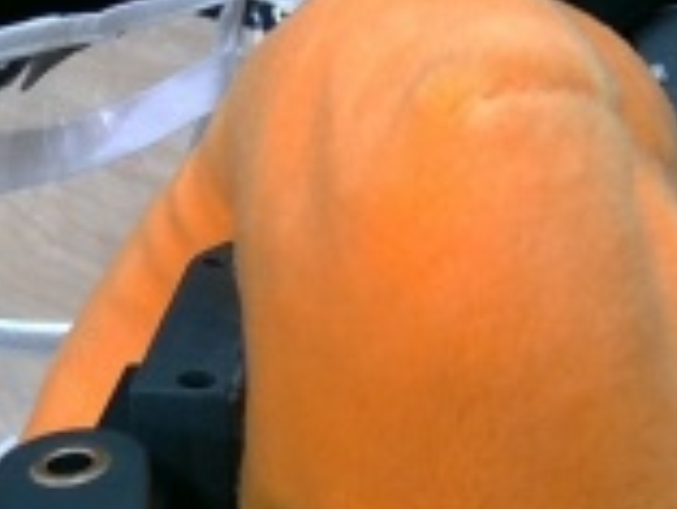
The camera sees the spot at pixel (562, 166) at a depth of 2.7 in.
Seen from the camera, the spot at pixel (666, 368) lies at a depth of 2.6 in.
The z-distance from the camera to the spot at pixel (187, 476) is 3.2 in.
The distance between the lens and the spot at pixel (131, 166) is 17.7 in.
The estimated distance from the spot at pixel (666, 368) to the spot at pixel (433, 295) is 0.7 in.
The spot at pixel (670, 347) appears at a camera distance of 2.7 in.
